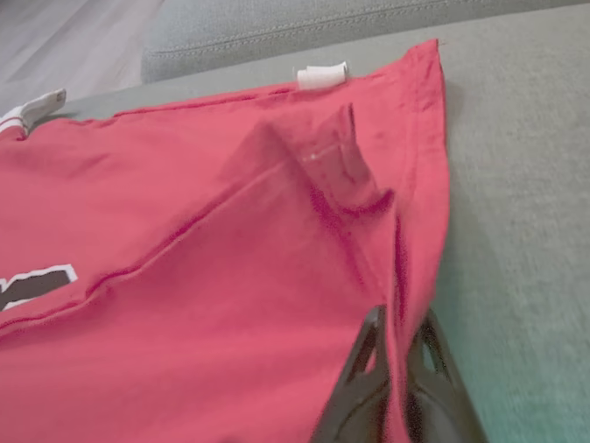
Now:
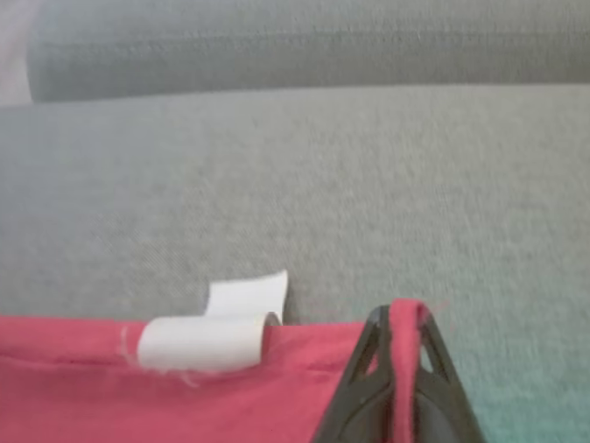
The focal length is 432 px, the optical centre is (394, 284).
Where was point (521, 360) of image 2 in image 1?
[547, 118]
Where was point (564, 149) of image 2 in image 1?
[565, 29]
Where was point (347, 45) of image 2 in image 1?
[390, 17]
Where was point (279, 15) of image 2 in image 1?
[336, 3]
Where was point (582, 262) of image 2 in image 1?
[583, 74]
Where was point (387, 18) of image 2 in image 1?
out of view
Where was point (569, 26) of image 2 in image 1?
out of view
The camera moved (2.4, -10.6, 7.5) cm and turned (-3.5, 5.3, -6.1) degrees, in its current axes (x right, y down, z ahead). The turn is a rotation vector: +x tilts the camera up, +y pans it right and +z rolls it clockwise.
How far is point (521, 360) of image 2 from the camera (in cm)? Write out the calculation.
In image 1: (547, 118)
Lens distortion: small
With the camera's turn undone = (547, 118) rotated by (3.5, -5.3, 6.1) degrees = (524, 108)
Disparity in y = 108 - 360 = -252 px
Pixels from centre = 108 - 284 = -176 px
Depth = (focal length * move down - pixels from centre * move ahead) / disparity = (432 * (-10.6) - (-176) * 7.5) / (-252) = (-4579.2 - (-1320)) / (-252) = -3259.2 / (-252) = 12.9 cm
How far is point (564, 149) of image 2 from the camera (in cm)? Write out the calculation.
In image 1: (565, 29)
Lens distortion: small
With the camera's turn undone = (565, 29) rotated by (3.5, -5.3, 6.1) degrees = (553, 20)
Disparity in y = 20 - 149 = -129 px
Pixels from centre = 20 - 284 = -264 px
Depth = (focal length * move down - pixels from centre * move ahead) / disparity = (432 * (-10.6) - (-264) * 7.5) / (-129) = (-4579.2 - (-1980)) / (-129) = -2599.2 / (-129) = 20.1 cm
